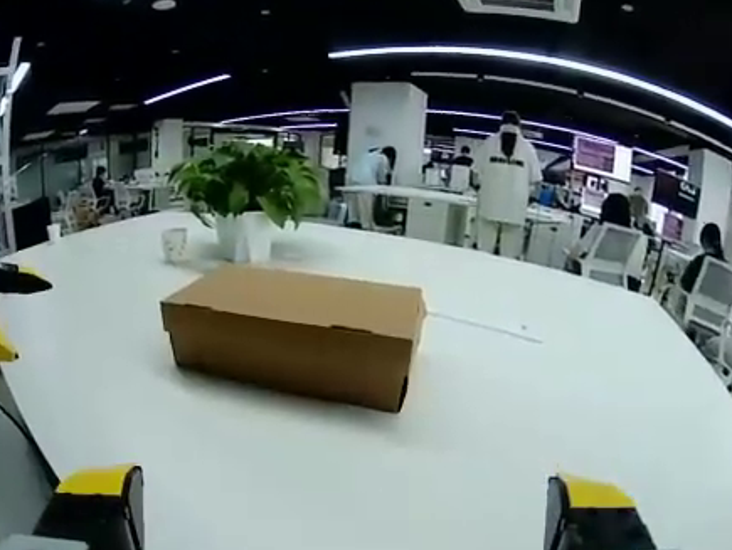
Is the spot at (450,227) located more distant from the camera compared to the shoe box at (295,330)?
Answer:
yes
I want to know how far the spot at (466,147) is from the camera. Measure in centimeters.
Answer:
580 centimeters
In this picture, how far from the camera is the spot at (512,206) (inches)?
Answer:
108 inches
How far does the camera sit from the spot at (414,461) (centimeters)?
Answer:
29 centimeters
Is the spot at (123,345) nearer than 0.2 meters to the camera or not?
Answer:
no
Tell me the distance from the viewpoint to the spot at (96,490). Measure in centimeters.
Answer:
7 centimeters
